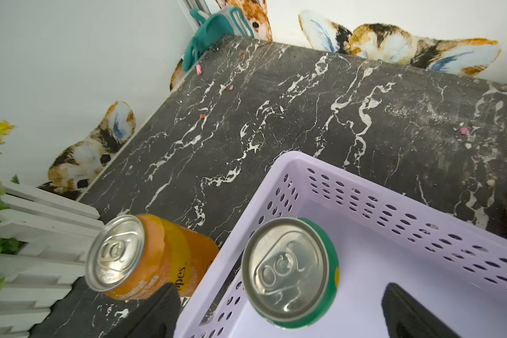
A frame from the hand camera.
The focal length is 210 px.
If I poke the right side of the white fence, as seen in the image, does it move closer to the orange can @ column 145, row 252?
No.
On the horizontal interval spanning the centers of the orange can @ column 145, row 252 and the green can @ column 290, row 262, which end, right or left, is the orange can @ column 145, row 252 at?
Left.
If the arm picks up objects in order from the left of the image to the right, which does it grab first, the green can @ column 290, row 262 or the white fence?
The white fence.
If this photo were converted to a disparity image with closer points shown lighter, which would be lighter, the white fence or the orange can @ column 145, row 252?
The orange can.
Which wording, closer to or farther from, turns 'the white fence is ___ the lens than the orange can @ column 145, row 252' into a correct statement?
Farther from.
